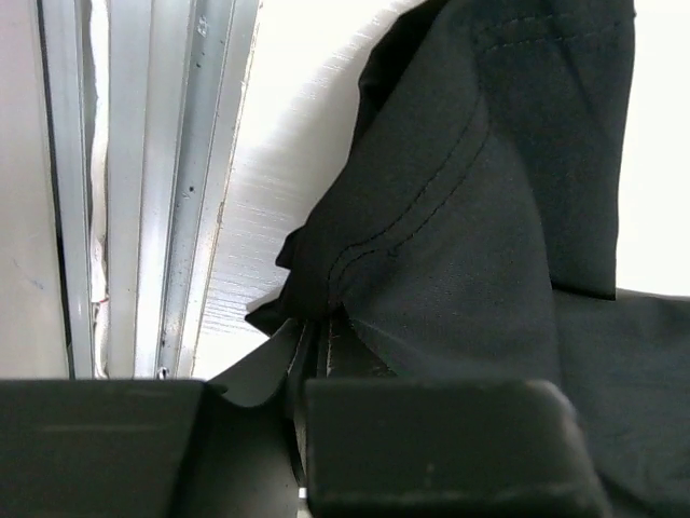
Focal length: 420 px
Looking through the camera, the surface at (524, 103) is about 11.2 cm away.
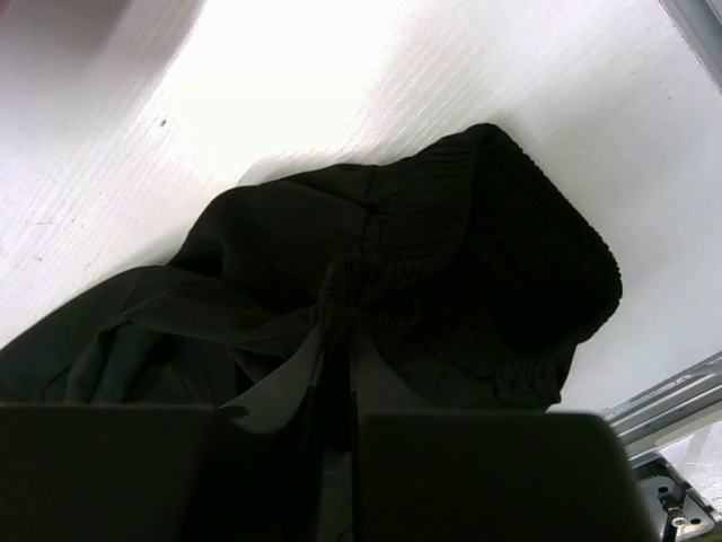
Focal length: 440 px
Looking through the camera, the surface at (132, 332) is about 26.5 cm away.
